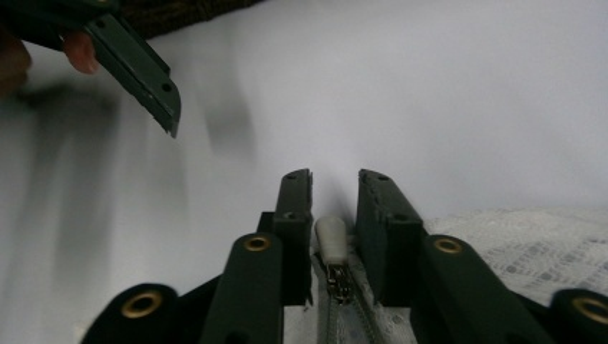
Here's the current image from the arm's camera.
- From the camera, how far is the point at [134, 271]? Round it.
- 12 cm
- How much distance lies between the point at [152, 267] and the point at [319, 91], point to point? Round it.
- 11 cm
- I want to know how far the point at [152, 267] is from the camera. Round it.
- 12 cm
- Less than 10 cm from the camera: is that where the point at [26, 86] is? Reply YES or NO.
- NO
